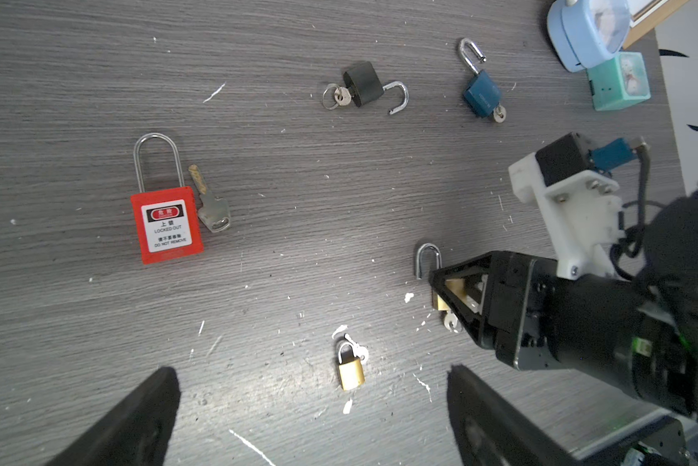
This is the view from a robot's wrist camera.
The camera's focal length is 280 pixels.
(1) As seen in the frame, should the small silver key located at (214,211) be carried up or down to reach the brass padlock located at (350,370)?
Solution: down
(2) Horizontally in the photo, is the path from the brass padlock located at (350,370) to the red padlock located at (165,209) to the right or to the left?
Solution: left
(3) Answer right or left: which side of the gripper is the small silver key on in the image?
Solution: left
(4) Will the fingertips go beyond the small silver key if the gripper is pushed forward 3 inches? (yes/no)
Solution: no
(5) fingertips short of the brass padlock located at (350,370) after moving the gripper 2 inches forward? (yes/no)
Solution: yes
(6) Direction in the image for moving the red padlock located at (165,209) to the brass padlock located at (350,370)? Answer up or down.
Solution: down
